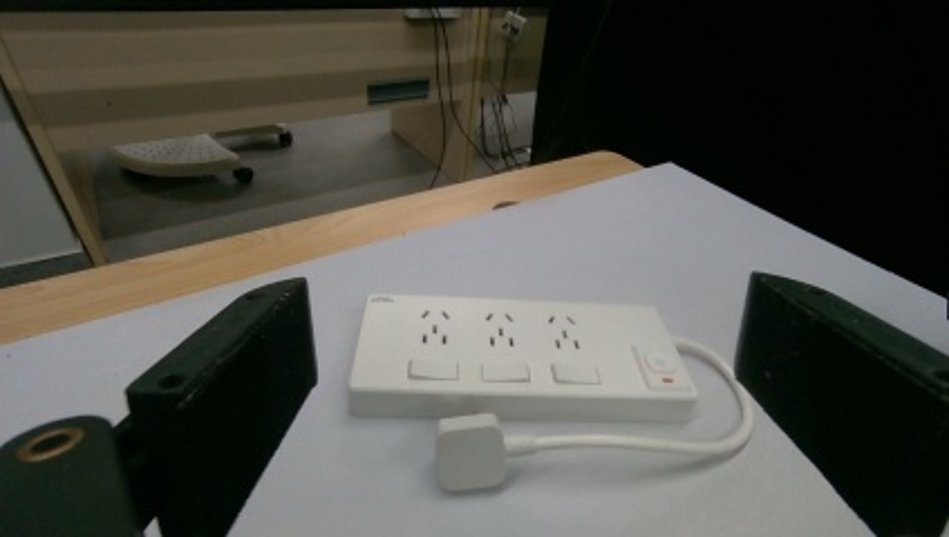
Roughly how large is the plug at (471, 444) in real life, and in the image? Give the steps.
Actual size ≈ 3.8 cm
Edges: (471, 417), (471, 488)
Size in the image = 488 − 417 = 71 px
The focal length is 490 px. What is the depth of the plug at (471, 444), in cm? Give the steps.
Depth = focal length × actual size / size in the image = 490 × 3.8 / 71 = 26.2 cm
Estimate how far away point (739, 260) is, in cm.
46.5
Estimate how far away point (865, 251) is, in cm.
88.4
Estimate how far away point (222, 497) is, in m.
0.067
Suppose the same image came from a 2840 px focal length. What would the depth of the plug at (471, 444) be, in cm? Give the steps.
Depth = focal length × actual size / size in the image = 2840 × 3.8 / 71 = 152.0 cm
